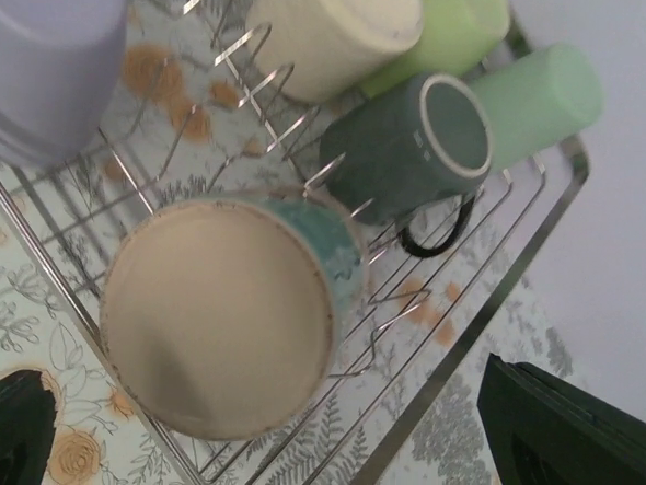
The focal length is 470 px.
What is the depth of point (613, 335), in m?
0.470
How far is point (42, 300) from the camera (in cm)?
25.9
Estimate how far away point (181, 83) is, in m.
0.336
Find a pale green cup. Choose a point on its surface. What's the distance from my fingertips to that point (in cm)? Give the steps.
Where the fingertips would meet: pixel (276, 393), depth ≈ 9.5 cm
Pale green cup: pixel (540, 95), depth ≈ 31.9 cm
Forward = object depth - fingertip depth = 31.9 - 9.5 = 22.4 cm
Right of the fingertips ≈ 18.5 cm
Down from the fingertips ≈ -12.3 cm
Straight-line distance = √(forward² + right² + down²) = √(22.4² + 18.5² + (-12.3)²) = 31.5 cm
